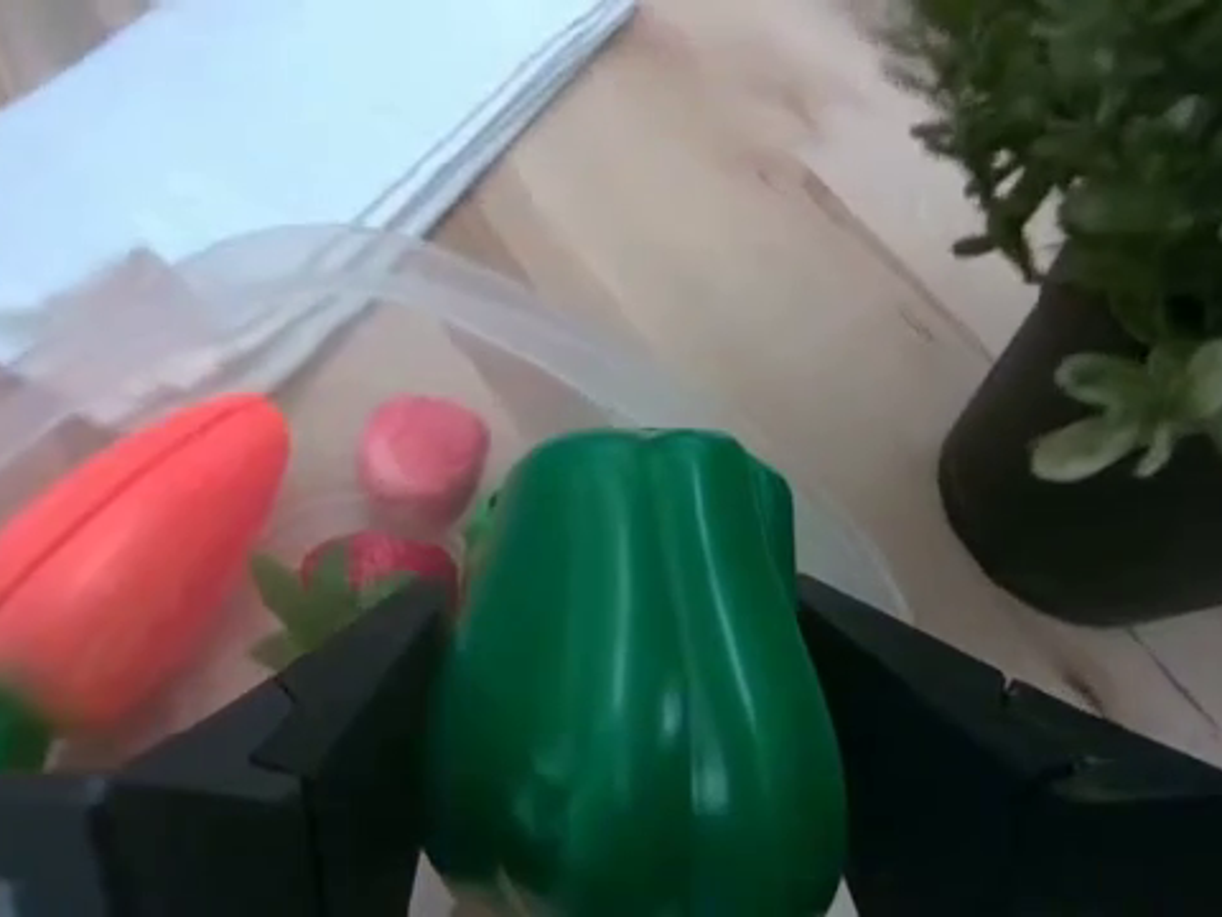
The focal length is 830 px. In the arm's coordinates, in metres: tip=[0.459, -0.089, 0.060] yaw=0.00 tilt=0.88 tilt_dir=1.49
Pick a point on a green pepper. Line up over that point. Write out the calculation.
Green pepper: at (637, 676)
Going straight down, the gripper lands at: (613, 608)
Gap right in the picture ≈ -0.003 m
Gap up in the picture ≈ -0.017 m
Picture right, in the arm's axes = (cos(yaw), sin(yaw)) = (cos(0.00), sin(0.00)) = (1.000, 0.000)
Picture up, in the arm's axes = (-sin(yaw), cos(yaw)) = (0.000, 1.000)
Move = gap right · picture right + gap up · picture up = -0.003 · (1.000, 0.000) + (-0.017) · (0.000, 1.000) = (-0.003, -0.017) m
New position = tip + move = (0.459, -0.089) + (-0.003, -0.017) = (0.456, -0.106) m
Distance to move = √((-0.003)² + (-0.017)²) = 0.017 m
Lined up already (within 0.02 m)? 0.017 < 0.02, so yes
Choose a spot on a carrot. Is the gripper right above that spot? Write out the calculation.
Carrot: at (113, 587)
Going straight down, the gripper lands at: (613, 608)
Gap right in the picture ≈ -0.078 m
Gap up in the picture ≈ 0.013 m
Picture right, in the arm's axes = (cos(yaw), sin(yaw)) = (cos(0.00), sin(0.00)) = (1.000, 0.000)
Picture up, in the arm's axes = (-sin(yaw), cos(yaw)) = (0.000, 1.000)
Move = gap right · picture right + gap up · picture up = -0.078 · (1.000, 0.000) + 0.013 · (0.000, 1.000) = (-0.078, 0.013) m
New position = tip + move = (0.459, -0.089) + (-0.078, 0.013) = (0.381, -0.076) m
Distance to move = √((-0.078)² + 0.013²) = 0.079 m
Lined up (within 0.02 m)? 0.079 ≥ 0.02, so no
